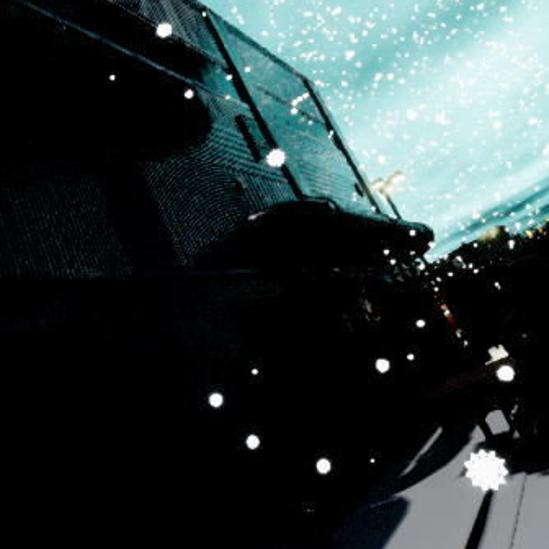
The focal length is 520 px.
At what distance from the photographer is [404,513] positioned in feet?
28.9

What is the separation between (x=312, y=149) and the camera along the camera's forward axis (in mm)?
19749

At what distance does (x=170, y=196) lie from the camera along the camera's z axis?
32.6 ft

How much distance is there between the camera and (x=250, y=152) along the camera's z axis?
14471mm

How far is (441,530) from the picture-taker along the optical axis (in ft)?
24.3

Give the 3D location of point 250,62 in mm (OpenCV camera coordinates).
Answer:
(-963, -7868, 18915)

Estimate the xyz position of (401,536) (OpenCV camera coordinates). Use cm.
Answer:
(177, 374, 786)

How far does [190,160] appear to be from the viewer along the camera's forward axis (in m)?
11.3

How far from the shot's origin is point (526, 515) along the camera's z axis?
742 centimetres

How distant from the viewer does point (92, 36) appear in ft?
26.6

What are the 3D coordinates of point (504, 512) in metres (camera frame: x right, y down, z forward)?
(3.12, 3.25, 7.66)

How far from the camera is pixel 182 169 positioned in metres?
10.8
